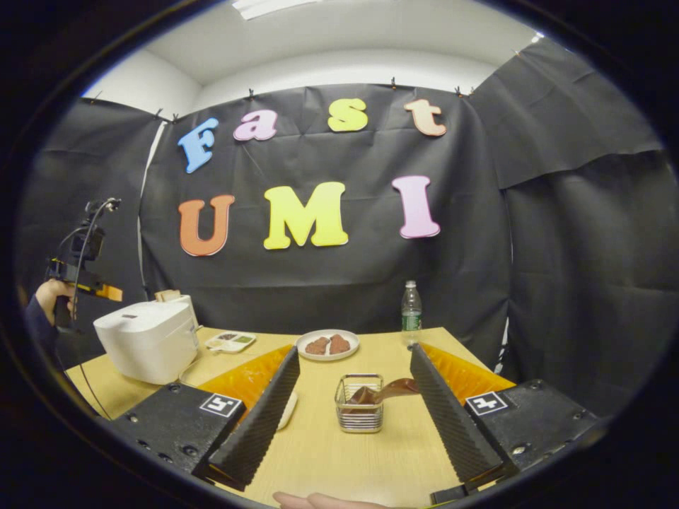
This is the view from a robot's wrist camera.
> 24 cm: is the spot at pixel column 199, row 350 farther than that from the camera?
yes
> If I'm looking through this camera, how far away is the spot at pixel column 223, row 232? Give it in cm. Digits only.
89.5
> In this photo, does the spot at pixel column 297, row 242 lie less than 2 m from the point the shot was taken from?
yes
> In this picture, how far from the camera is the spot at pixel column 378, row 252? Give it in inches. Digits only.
34.6
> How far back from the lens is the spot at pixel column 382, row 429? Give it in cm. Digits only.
27.9
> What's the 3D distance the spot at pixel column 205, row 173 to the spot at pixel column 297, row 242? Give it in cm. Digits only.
61.5
